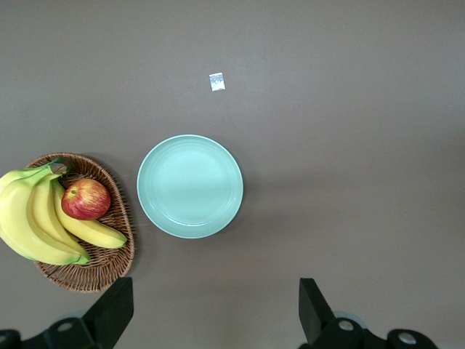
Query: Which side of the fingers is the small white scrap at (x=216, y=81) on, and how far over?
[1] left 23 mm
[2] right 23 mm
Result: 1
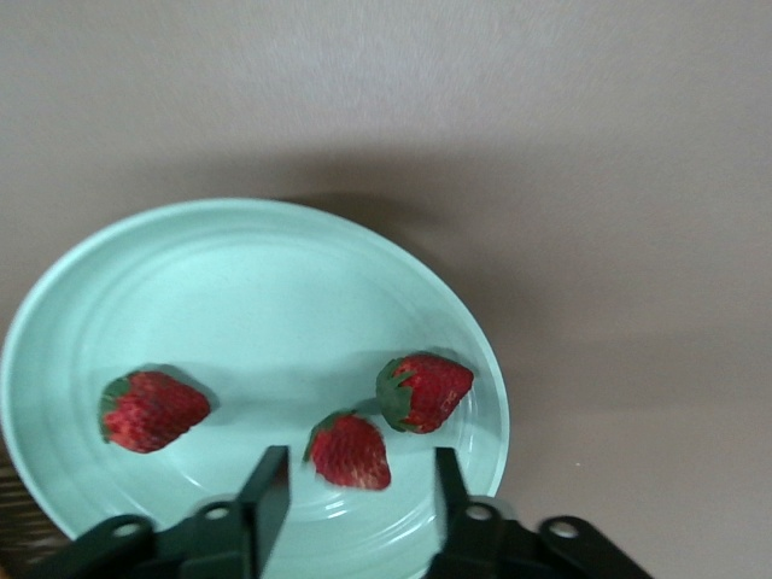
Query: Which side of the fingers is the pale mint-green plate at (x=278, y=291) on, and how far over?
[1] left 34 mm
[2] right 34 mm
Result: 1
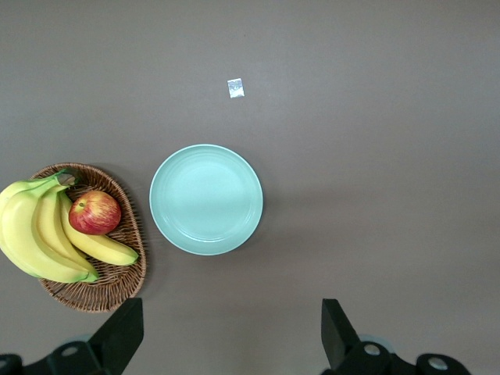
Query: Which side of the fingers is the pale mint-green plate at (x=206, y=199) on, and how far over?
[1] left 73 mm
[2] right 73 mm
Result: 1
